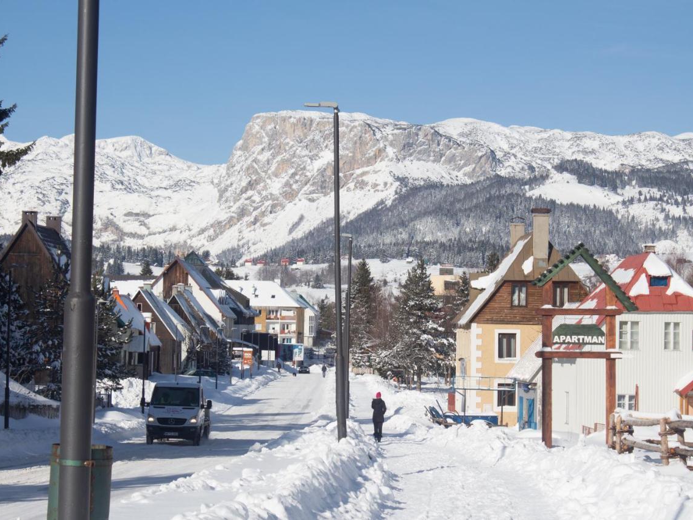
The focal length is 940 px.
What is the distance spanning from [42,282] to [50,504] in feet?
159

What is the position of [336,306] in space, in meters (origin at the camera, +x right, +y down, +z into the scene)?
(-0.31, 1.42, 28.47)

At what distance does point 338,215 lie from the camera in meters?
29.0

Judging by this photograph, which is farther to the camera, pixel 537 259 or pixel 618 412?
pixel 537 259

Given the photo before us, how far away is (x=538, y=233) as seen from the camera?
177 ft

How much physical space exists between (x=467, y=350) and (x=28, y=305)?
84.3 ft

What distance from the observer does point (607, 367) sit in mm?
30335

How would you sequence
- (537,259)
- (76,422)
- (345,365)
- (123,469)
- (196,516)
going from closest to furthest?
(76,422) → (196,516) → (123,469) → (345,365) → (537,259)

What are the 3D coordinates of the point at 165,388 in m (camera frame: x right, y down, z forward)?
(-6.22, 4.40, 32.46)

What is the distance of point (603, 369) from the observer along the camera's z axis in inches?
1633

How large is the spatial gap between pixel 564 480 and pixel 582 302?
26377 millimetres

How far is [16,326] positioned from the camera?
126 ft

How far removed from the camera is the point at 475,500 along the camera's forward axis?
18664mm

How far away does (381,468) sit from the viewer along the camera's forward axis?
2347 cm

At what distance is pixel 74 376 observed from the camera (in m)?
6.81

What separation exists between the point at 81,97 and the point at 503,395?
160 ft

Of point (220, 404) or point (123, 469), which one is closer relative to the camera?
point (123, 469)

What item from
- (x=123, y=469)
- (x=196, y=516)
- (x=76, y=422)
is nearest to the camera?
(x=76, y=422)

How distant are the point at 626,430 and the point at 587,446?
134 inches

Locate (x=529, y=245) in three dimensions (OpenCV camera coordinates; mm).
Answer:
(10587, -812, 54625)

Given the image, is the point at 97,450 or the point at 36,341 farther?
the point at 36,341

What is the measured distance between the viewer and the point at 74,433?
22.4 ft

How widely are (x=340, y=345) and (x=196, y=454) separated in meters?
5.29
